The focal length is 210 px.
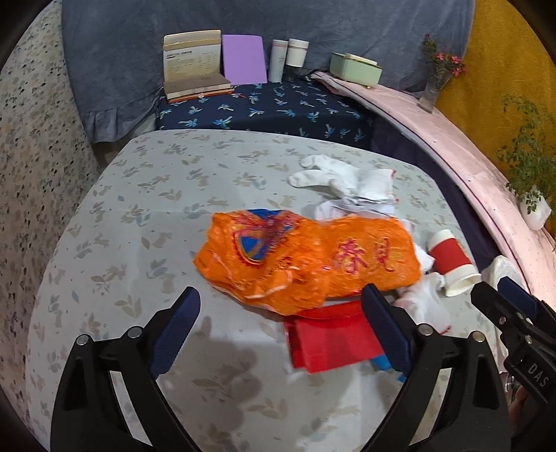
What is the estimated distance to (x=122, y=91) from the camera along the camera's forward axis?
462 mm

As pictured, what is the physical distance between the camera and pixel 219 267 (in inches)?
7.06

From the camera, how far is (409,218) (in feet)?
0.948

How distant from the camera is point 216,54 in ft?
1.825

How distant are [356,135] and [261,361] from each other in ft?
2.511

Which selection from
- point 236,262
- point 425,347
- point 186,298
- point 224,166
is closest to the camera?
point 425,347

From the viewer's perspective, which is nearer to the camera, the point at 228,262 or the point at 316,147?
the point at 228,262

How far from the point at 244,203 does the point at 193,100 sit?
487mm

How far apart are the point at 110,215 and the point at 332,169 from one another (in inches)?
12.96

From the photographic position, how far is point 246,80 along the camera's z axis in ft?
2.131

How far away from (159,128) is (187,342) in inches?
19.31

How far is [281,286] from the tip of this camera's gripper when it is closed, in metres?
0.019

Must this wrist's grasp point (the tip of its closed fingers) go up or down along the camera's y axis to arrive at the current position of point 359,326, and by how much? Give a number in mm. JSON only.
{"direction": "down", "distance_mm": 45}

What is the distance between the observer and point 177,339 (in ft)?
0.257

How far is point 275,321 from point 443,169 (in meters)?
0.543

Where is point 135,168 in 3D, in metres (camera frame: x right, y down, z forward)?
(-0.238, -0.095, 0.288)

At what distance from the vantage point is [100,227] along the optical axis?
0.683 ft

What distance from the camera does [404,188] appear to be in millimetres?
336

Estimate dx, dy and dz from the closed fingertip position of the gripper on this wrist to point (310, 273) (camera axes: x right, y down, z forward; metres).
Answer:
(0.026, 0.003, 0.037)

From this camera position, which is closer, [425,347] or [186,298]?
[425,347]

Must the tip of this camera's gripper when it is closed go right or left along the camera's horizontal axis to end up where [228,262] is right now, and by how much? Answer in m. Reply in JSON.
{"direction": "left", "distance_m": 0.044}

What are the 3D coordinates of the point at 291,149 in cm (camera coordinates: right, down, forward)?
(2.1, -13.2, 35.4)

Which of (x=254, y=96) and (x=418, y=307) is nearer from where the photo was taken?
(x=418, y=307)

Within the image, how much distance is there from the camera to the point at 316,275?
17.2cm

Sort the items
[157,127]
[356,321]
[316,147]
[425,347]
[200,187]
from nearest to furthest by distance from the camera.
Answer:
[425,347] < [356,321] < [200,187] < [316,147] < [157,127]

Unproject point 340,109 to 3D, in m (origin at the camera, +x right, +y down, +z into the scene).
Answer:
(0.211, -0.396, 0.630)

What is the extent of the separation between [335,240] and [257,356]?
0.126 m
